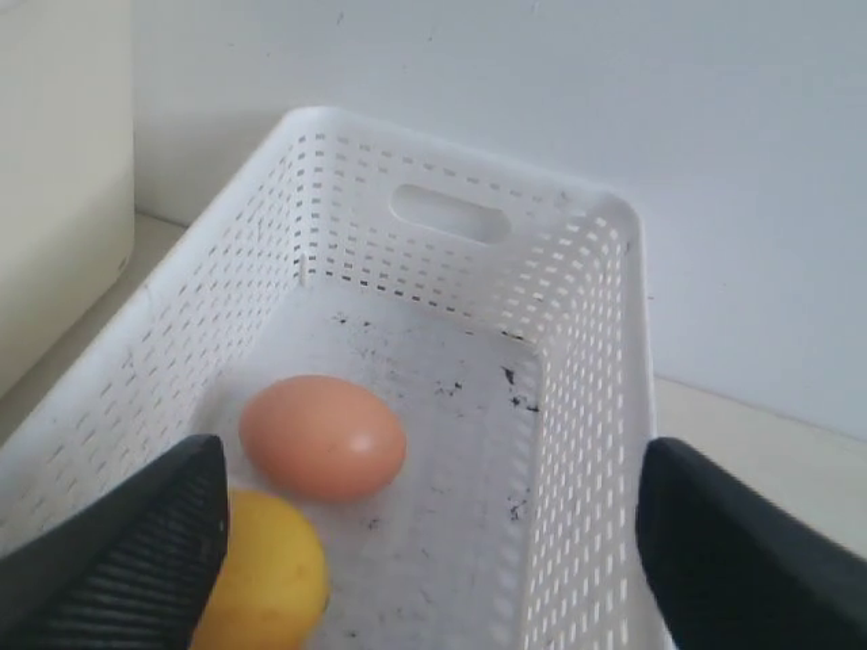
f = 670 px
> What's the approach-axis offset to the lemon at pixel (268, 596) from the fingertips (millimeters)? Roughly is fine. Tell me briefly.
31 mm more.
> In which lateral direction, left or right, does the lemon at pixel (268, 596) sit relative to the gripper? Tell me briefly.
Should be left.
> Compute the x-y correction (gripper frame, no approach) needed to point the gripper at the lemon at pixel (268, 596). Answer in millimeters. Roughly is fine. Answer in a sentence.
Move 40 mm to the left and 57 mm down.
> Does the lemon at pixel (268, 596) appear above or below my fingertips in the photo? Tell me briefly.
The lemon at pixel (268, 596) appears below the fingertips in the photo.
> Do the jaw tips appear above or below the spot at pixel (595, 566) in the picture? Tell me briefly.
In the picture, the jaw tips are above the spot at pixel (595, 566).
